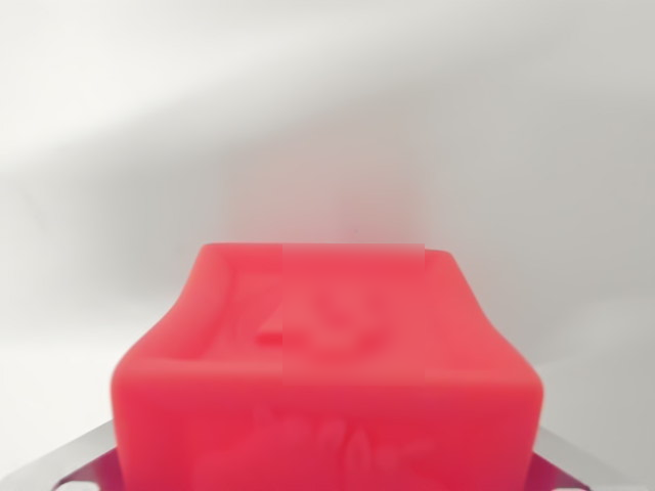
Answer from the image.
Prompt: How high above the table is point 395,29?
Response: ~0 mm

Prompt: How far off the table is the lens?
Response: ~124 mm

